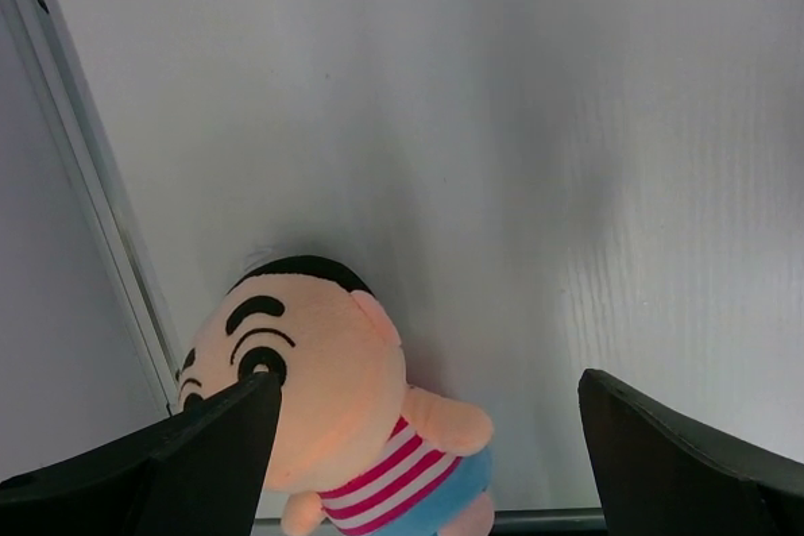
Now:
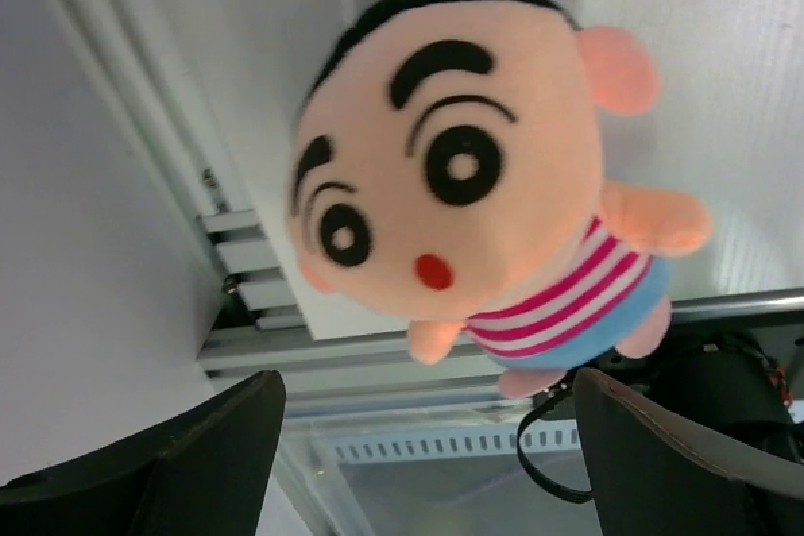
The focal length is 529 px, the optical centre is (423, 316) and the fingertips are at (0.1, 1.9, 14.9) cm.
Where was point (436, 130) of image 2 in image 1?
[246, 349]
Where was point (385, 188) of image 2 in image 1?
[215, 384]
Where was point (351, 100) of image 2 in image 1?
[210, 328]
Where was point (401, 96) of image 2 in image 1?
[231, 327]
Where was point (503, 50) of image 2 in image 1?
[289, 303]
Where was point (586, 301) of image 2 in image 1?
[398, 488]
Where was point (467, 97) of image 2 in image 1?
[265, 330]
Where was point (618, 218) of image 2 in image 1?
[422, 422]
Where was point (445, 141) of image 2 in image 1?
[251, 356]
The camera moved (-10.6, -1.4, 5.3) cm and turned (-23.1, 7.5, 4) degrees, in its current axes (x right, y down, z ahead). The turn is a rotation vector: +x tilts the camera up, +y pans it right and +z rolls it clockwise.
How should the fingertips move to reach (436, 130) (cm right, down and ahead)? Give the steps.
Same point in image 1: (246, 349)
Lens distortion: small
Without the rotation = (246, 349) rotated by (23.1, -7.5, -4) degrees = (147, 141)
Parallax in x = 147 - 436 = -289 px
Pixels from centre = 147 - 423 = -276 px
Depth = (focal length * move right - pixels from centre * move ahead) / parallax = (529 * (-10.6) - (-276) * 5.3) / (-289) = (-5607.4 - (-1462.8)) / (-289) = -4144.6 / (-289) = 14.3 cm
Right of the camera = (x - centre x) * depth / focal length = (436 - 423) * 14.3 / 529 = 0.4 cm
Down from the camera = (y - centre y) * depth / focal length = (130 - 316) * 14.3 / 529 = -5.0 cm
Offset = (right, down, depth) - fingertips = (0.4, -5.0, 14.3) - (0.1, 1.9, 14.9) = (0.3, -6.9, -0.6) cm
Would the fingertips close on that exact spot? no
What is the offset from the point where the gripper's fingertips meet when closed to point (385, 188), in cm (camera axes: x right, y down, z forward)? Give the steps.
Same point in image 1: (215, 384)
Lens distortion: small
Without the rotation = (215, 384) rotated by (23.1, -7.5, -4) degrees = (121, 183)
Parallax in x = 121 - 385 = -264 px
Pixels from centre = 121 - 423 = -302 px
Depth = (focal length * move right - pixels from centre * move ahead) / parallax = (529 * (-10.6) - (-302) * 5.3) / (-264) = (-5607.4 - (-1600.6)) / (-264) = -4006.8 / (-264) = 15.2 cm
Right of the camera = (x - centre x) * depth / focal length = (385 - 423) * 15.2 / 529 = -1.1 cm
Down from the camera = (y - centre y) * depth / focal length = (188 - 316) * 15.2 / 529 = -3.7 cm
Offset = (right, down, depth) - fingertips = (-1.1, -3.7, 15.2) - (0.1, 1.9, 14.9) = (-1.2, -5.6, 0.3) cm
Would the fingertips close on that exact spot? no
